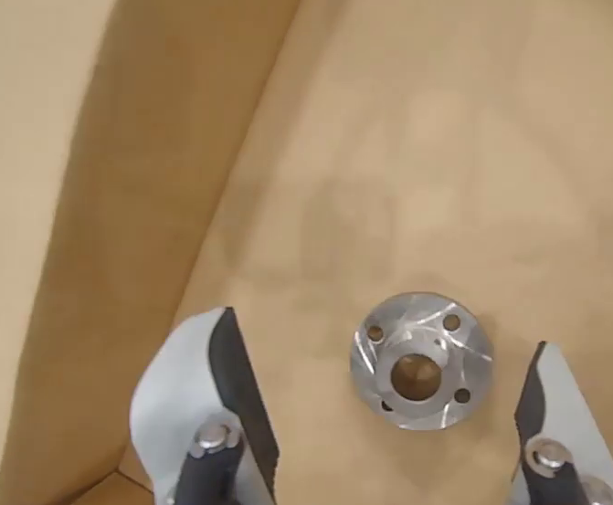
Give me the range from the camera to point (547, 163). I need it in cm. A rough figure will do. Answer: 16 centimeters
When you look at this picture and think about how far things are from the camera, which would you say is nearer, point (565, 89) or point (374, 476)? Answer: Point (565, 89)
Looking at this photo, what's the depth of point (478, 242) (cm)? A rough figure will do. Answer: 16 centimeters
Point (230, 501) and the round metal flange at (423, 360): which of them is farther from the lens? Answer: The round metal flange at (423, 360)
